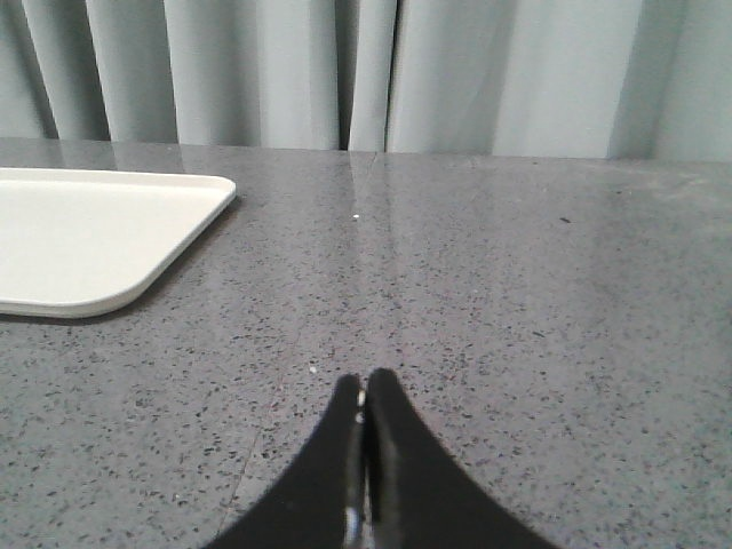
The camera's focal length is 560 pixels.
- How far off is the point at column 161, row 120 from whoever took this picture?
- Looks like 67.7 cm.
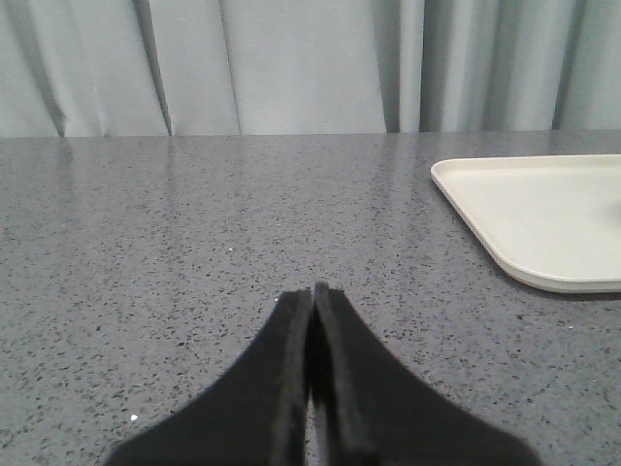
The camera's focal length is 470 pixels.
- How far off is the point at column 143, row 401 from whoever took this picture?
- Looks like 20.2 cm.
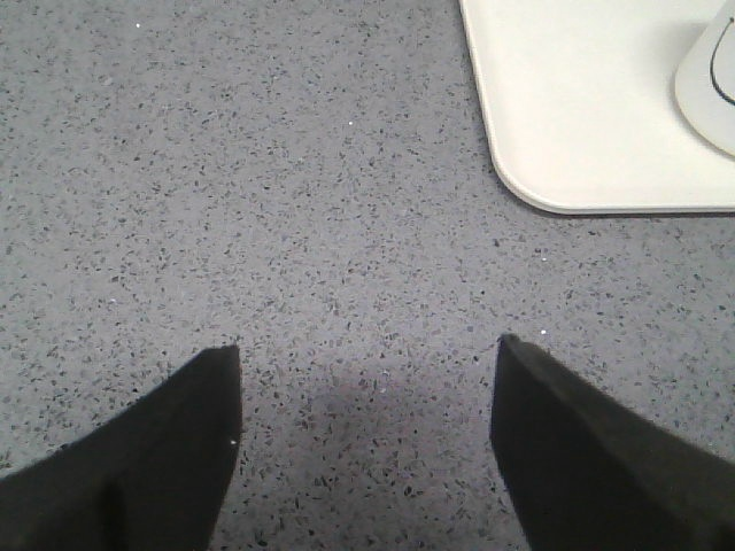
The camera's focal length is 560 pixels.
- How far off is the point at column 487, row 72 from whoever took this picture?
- Looks like 32.3 cm.
